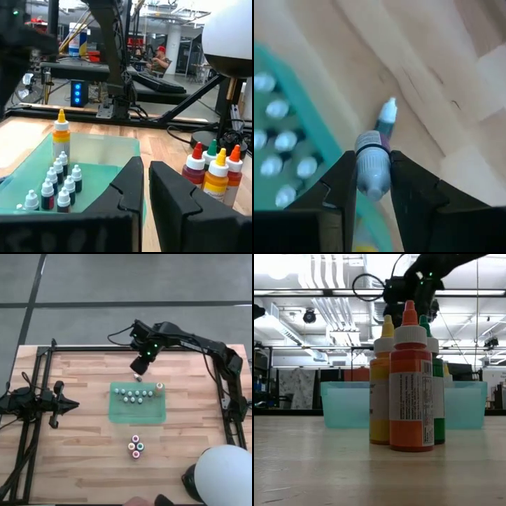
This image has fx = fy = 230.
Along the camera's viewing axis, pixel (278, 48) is 25.0 centimeters out.
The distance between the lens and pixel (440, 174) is 25.2 centimeters.
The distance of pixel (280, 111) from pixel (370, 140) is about 14.0 centimeters.
